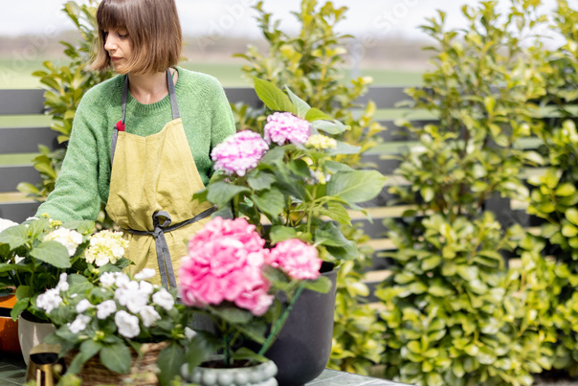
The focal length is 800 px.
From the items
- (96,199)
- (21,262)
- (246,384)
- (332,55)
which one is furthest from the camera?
(332,55)

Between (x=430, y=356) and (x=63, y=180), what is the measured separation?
211cm

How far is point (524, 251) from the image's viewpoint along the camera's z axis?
13.1 ft

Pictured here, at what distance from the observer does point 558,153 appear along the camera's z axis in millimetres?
4033

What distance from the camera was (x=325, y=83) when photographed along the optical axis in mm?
3617

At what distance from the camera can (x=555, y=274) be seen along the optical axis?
158 inches

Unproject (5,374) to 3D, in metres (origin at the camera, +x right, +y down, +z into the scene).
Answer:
(-0.65, 0.42, 1.87)

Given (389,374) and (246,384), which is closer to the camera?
(246,384)

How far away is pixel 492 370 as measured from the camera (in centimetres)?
373

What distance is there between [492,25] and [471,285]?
1.24m

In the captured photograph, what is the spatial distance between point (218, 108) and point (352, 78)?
1549 mm

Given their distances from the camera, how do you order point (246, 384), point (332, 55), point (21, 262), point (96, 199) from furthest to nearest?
point (332, 55) → point (96, 199) → point (21, 262) → point (246, 384)

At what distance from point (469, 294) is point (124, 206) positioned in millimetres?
1986

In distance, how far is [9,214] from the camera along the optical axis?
3413 millimetres

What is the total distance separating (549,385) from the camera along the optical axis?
4.12 m

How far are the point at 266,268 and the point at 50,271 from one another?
2.17 feet

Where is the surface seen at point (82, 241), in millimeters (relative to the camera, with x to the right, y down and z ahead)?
(-452, 107, 1772)

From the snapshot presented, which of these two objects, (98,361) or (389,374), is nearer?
(98,361)

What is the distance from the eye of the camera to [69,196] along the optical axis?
86.5 inches

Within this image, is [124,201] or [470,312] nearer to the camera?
[124,201]

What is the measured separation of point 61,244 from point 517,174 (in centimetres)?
273

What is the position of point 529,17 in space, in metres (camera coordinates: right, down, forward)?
(1.15, -0.84, 3.81)

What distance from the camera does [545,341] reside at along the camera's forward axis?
4.03 metres
